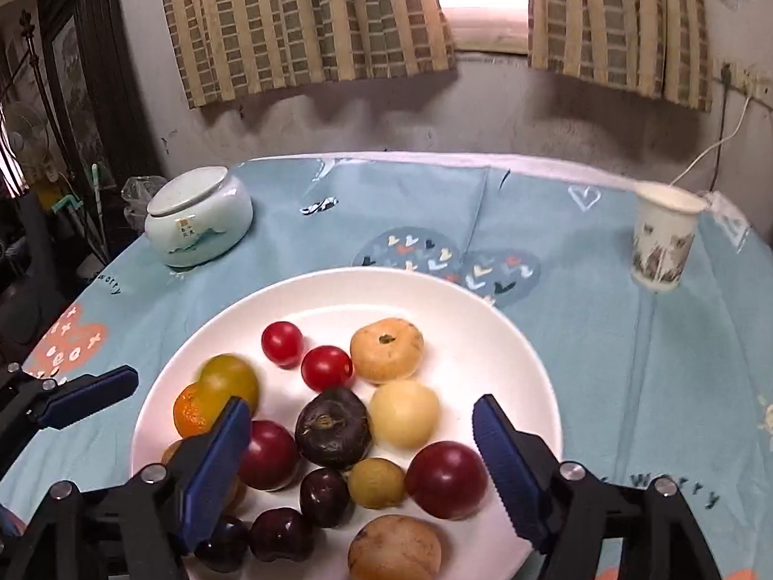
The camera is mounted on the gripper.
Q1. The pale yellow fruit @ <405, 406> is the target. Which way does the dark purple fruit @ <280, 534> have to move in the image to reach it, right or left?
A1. right

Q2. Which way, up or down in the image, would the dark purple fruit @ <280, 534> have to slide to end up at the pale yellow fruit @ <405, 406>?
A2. up

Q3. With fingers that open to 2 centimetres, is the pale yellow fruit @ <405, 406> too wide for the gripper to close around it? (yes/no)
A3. yes

